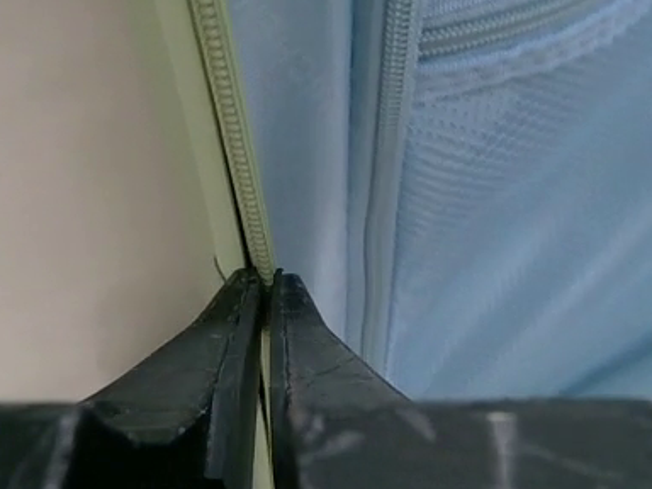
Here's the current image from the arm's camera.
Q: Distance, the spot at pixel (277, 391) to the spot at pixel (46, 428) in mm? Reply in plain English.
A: The Euclidean distance from the spot at pixel (277, 391) to the spot at pixel (46, 428) measures 51 millimeters.
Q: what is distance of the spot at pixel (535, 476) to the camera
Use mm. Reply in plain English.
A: By my estimate, the spot at pixel (535, 476) is 33 millimeters from the camera.
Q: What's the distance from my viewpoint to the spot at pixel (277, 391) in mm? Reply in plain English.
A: By my estimate, the spot at pixel (277, 391) is 85 millimeters from the camera.
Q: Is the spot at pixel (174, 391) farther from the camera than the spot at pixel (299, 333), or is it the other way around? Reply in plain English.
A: Of the spot at pixel (174, 391) and the spot at pixel (299, 333), the one with the larger depth is the spot at pixel (299, 333).
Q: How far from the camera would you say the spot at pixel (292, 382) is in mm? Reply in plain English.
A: The camera sees the spot at pixel (292, 382) at a depth of 86 millimeters.
